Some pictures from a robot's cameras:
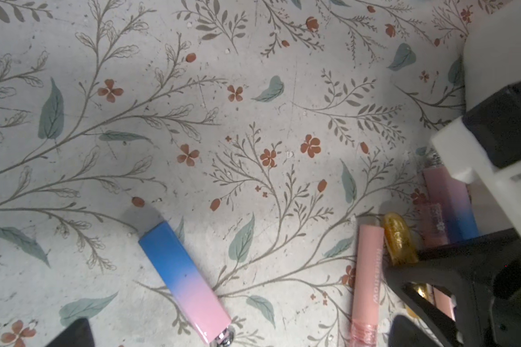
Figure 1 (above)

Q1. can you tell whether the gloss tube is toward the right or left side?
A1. right

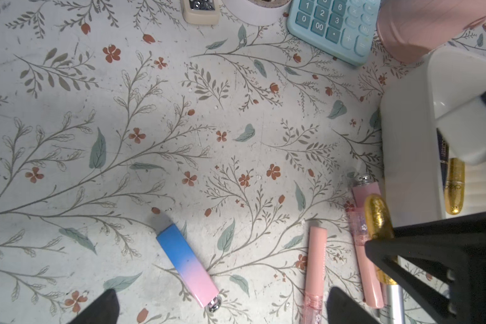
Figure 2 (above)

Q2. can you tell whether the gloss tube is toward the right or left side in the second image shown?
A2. right

